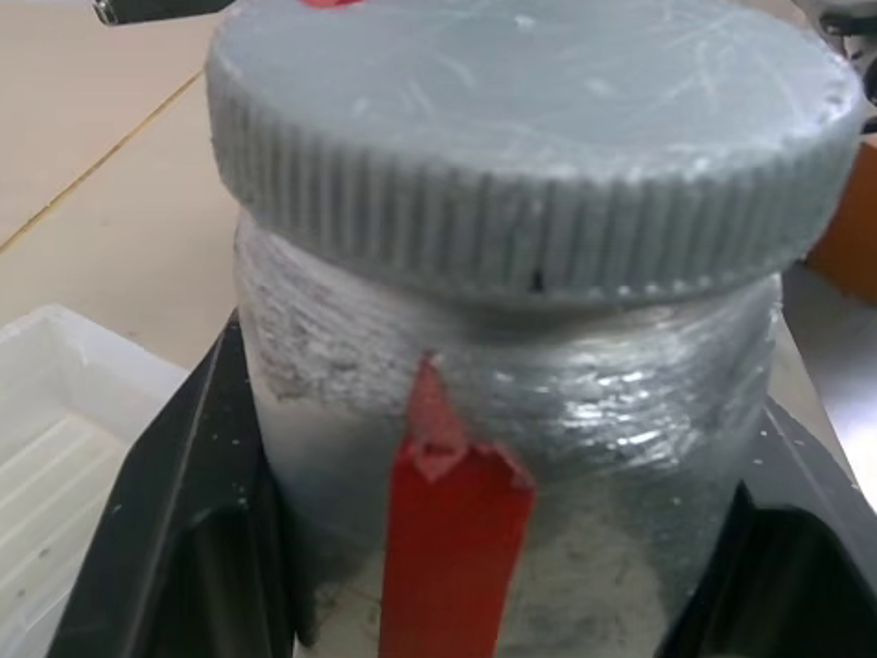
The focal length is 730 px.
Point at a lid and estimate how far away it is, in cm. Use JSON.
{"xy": [496, 181], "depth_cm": 4.9}
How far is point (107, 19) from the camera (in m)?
0.125
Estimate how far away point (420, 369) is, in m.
0.055
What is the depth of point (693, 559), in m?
0.061
